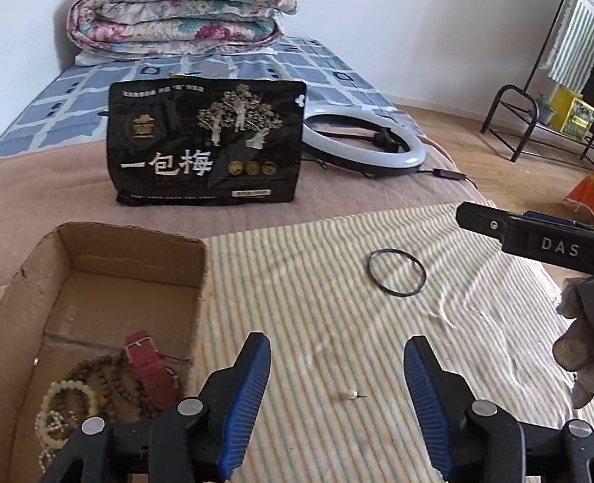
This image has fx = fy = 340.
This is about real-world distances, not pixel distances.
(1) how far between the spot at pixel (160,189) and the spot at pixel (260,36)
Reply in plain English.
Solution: They're about 33.7 in apart.
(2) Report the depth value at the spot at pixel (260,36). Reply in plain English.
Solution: The depth is 38.5 in.
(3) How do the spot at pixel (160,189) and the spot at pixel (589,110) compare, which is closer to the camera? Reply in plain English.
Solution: I'd say the spot at pixel (160,189).
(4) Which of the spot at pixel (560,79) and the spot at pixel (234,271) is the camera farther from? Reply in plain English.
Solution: The more distant is the spot at pixel (560,79).
